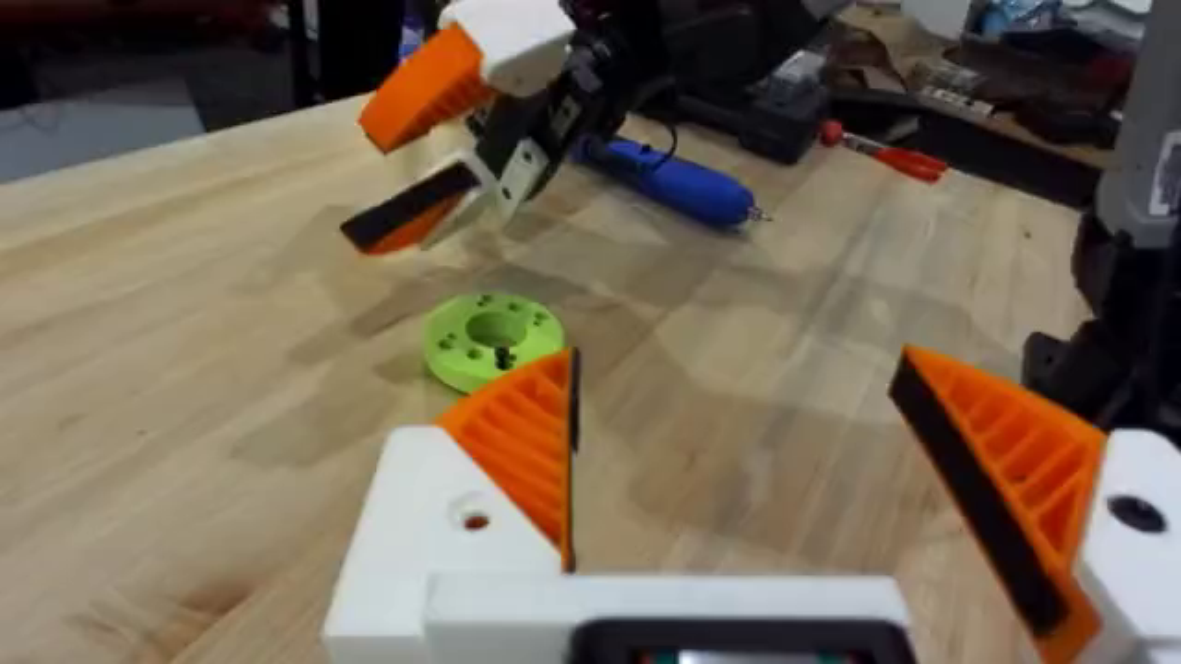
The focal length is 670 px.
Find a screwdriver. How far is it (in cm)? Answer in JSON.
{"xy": [678, 177], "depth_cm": 62.4}
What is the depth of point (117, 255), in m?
0.453
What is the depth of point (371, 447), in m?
0.356
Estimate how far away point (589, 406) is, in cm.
41.1
